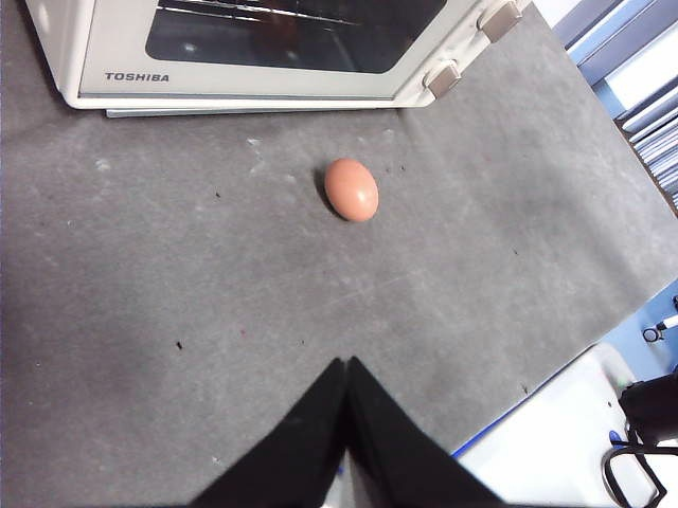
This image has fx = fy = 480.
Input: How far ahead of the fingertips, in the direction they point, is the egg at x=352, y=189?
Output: Approximately 302 millimetres
